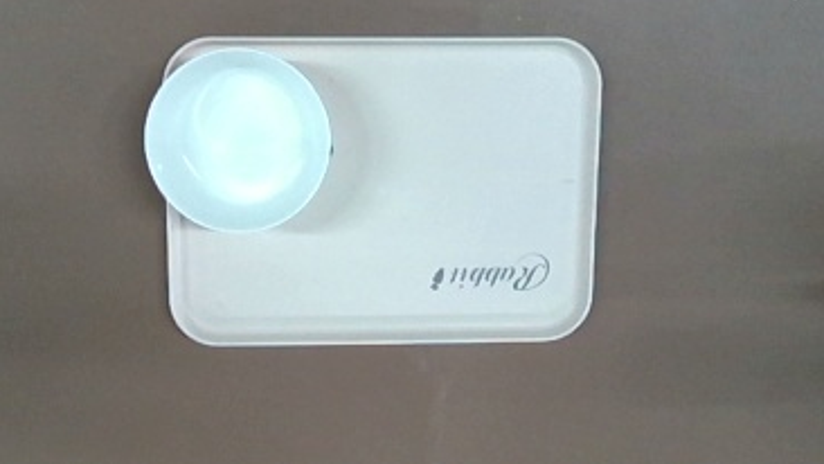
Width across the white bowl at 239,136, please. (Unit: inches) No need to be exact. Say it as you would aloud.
five inches
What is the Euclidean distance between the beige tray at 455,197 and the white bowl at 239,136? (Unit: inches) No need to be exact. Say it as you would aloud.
six inches
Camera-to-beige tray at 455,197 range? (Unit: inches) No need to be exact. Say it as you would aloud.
twenty-five inches
